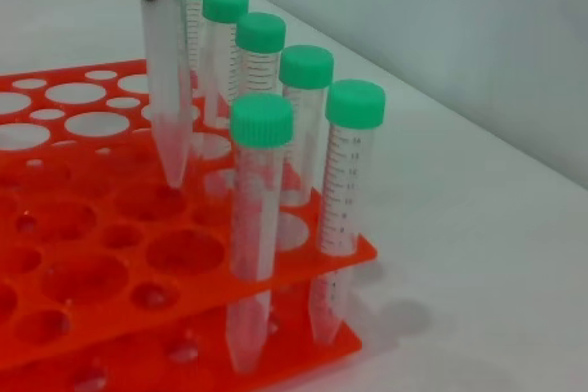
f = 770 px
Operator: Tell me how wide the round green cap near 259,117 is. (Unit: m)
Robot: 0.019m
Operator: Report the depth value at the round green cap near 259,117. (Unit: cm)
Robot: 23.7cm
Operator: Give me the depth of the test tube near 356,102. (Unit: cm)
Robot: 25.4cm
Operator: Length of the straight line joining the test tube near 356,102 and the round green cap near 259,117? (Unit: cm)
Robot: 3.5cm
